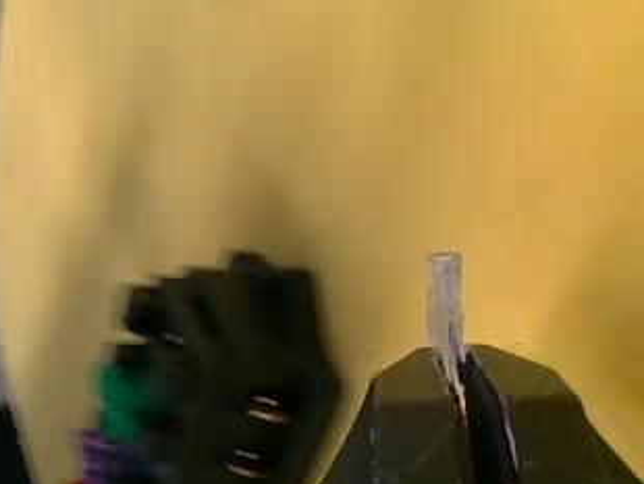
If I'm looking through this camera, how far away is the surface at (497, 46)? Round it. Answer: 12 centimeters
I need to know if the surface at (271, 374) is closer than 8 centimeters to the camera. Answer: no
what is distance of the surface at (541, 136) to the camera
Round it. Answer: 11 centimeters
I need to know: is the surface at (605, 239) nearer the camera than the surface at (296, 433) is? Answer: yes
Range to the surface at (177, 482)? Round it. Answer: 16 centimeters
